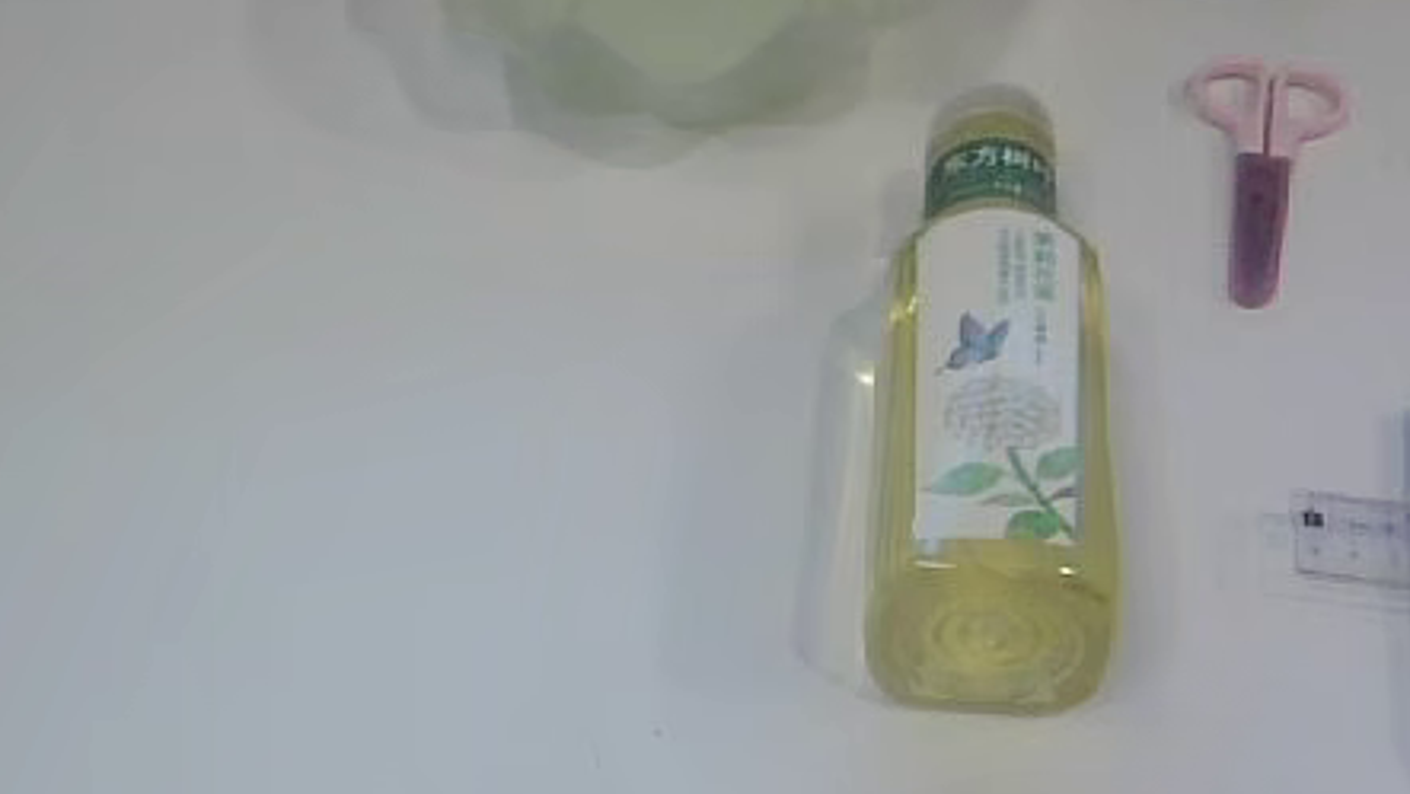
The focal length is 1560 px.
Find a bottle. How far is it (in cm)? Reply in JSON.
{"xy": [996, 540], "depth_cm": 36.4}
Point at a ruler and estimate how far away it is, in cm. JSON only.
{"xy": [1350, 540], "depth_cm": 43.5}
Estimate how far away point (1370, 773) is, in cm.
39.2
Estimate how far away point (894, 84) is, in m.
0.57
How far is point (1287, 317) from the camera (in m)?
0.49
